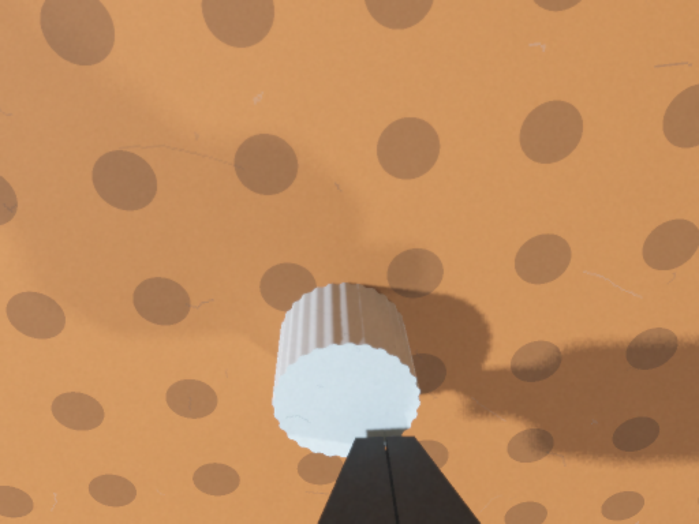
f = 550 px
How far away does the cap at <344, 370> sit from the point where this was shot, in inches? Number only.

5

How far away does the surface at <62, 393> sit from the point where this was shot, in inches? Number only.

6

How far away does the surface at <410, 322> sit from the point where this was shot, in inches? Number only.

6

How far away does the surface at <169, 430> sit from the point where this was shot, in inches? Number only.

6

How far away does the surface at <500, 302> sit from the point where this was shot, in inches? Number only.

6

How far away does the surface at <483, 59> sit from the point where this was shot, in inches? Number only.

5

